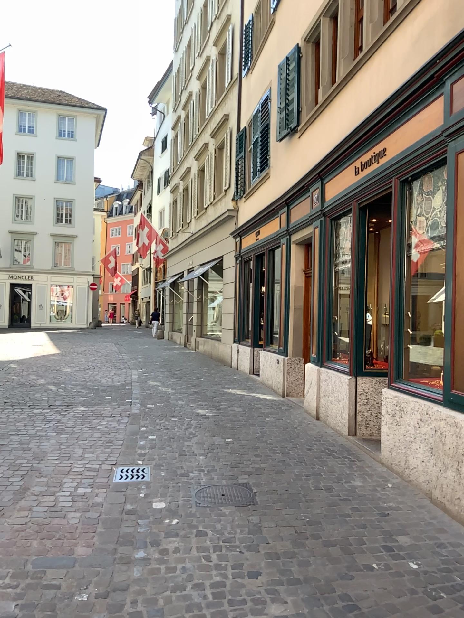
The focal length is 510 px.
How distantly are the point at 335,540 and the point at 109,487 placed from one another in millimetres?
1936

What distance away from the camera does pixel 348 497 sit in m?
4.16

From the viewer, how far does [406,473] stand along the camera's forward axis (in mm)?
4562

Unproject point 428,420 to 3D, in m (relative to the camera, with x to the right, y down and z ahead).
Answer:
(1.61, 0.93, 4.26)

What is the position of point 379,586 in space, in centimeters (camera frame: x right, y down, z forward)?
(81, 156, 286)

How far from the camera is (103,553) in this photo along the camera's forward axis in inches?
126

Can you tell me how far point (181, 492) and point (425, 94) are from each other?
13.0 ft

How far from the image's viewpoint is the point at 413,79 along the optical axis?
4484 mm

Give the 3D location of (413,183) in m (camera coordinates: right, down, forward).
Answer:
(1.69, -1.16, 4.82)

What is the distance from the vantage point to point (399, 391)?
15.5 ft

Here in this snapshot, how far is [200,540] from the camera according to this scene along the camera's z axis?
3.37m

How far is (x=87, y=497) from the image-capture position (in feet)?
13.3

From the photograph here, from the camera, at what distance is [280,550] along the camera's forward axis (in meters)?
3.26

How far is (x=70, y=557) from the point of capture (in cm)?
311
